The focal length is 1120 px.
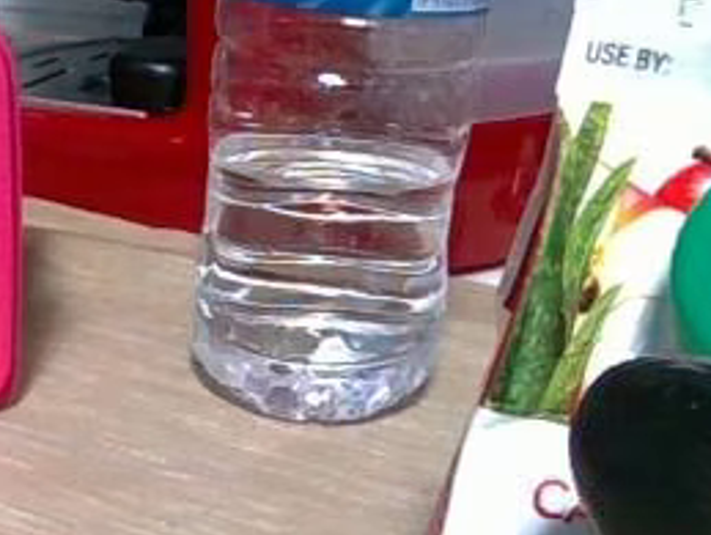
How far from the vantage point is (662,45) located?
14.1cm

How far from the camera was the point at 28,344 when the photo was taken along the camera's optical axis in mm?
292

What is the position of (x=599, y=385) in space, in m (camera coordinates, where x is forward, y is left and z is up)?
(0.105, -0.021, -0.011)

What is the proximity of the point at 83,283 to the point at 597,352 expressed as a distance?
22.6 cm

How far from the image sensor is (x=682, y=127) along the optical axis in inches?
5.49

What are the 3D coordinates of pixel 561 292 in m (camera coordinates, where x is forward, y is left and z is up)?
(0.138, -0.024, -0.003)

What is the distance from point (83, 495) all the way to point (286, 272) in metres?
0.070

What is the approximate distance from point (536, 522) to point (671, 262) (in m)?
0.034

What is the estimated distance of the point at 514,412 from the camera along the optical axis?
0.450 feet

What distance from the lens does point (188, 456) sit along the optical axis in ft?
0.806

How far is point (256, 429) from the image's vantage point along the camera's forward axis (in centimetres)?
26.2

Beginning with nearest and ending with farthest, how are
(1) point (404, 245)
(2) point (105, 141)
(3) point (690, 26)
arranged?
(3) point (690, 26)
(1) point (404, 245)
(2) point (105, 141)

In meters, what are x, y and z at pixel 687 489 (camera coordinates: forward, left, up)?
(0.091, -0.025, -0.017)

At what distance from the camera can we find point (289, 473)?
0.802ft

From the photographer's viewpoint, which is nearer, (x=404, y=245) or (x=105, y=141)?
(x=404, y=245)

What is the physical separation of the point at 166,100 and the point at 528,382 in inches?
11.37

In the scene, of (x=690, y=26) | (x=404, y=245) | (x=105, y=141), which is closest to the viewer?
(x=690, y=26)

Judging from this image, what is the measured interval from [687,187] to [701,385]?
49mm

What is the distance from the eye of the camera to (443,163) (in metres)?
0.268

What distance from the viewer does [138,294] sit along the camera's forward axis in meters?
0.328

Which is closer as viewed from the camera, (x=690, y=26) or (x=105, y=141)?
(x=690, y=26)

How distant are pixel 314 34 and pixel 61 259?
15.0 centimetres
